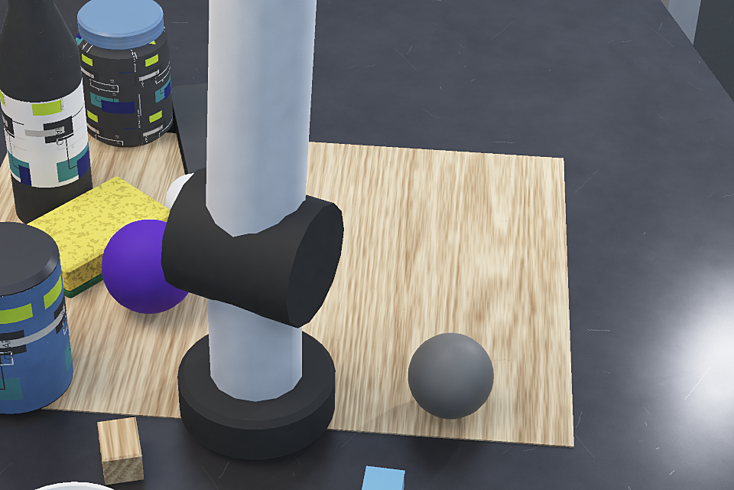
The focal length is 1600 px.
1. Determine the distance from the ball near [139, 269] to the jar near [125, 71].
A) 15.3 cm
B) 21.9 cm
B)
2. How far does the block near [120, 450] lie from the point of view of this shot?
A) 65.1 cm
B) 154.2 cm
C) 100.2 cm
C)
3. How far back from the lens is the ball near [139, 269]?
A) 52.2 cm
B) 229.5 cm
C) 24.9 cm
D) 109.5 cm
D)
